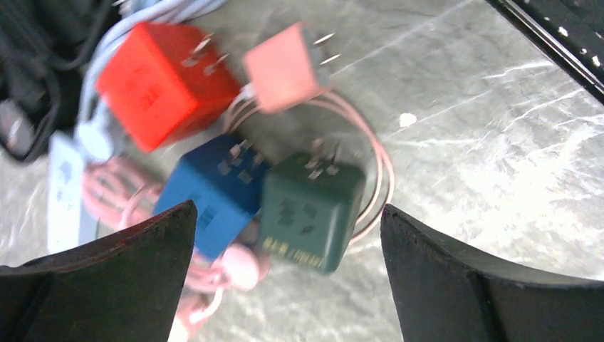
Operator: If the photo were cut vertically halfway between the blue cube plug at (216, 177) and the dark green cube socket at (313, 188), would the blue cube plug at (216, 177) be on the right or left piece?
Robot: left
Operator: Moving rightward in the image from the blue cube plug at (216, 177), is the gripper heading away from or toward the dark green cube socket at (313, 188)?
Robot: toward
